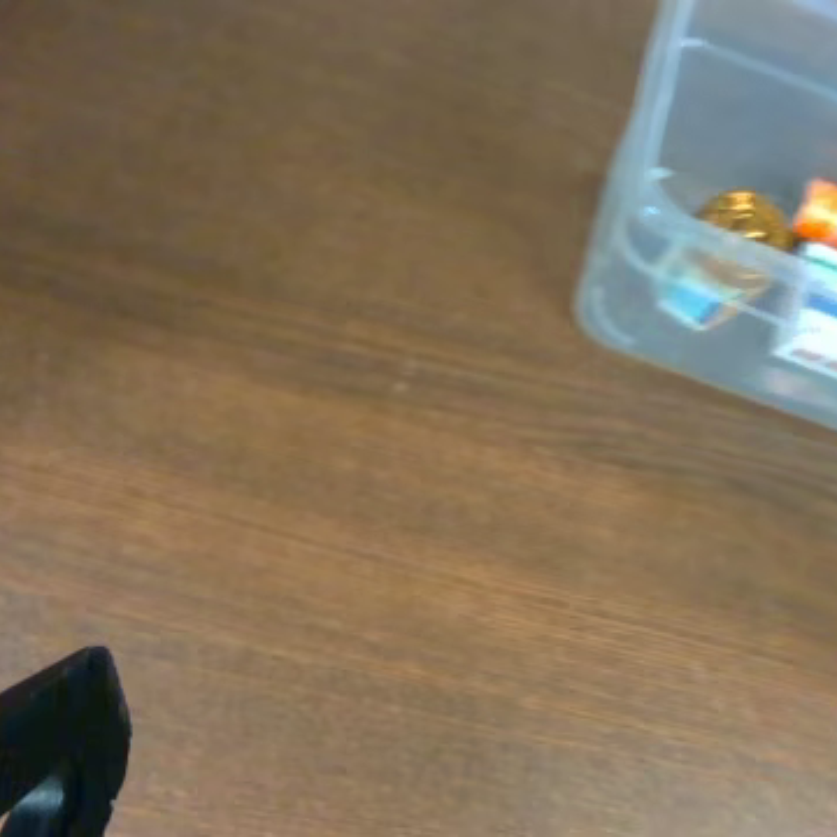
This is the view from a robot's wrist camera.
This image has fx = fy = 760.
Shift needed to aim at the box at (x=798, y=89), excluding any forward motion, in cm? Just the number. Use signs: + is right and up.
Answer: [+12.9, +5.8]
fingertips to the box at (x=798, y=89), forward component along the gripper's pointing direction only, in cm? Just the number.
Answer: 28.1
